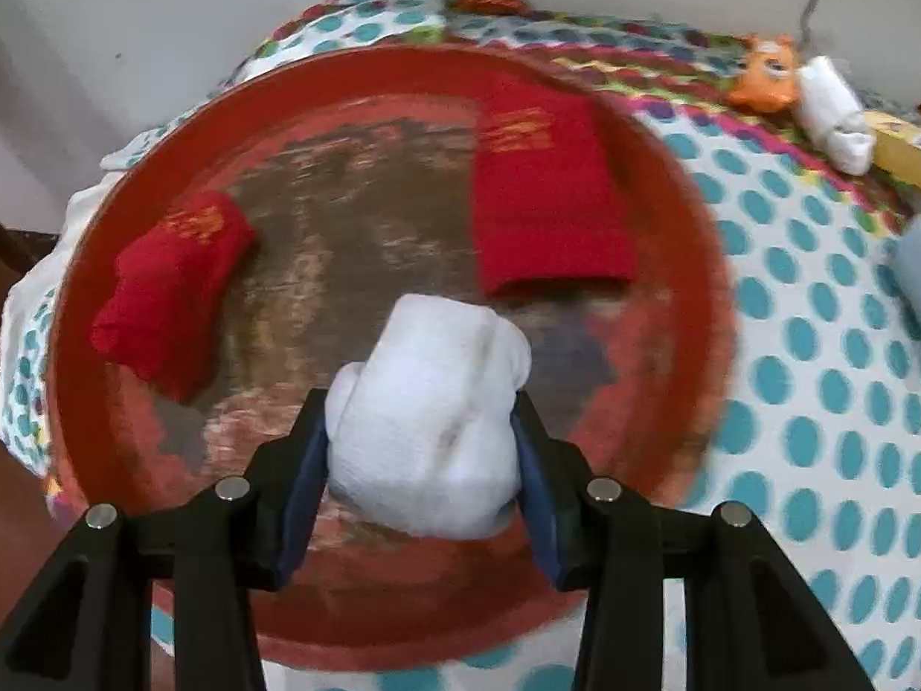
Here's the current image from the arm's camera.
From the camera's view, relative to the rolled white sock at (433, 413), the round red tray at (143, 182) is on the left.
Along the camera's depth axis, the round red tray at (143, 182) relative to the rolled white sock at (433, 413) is farther.
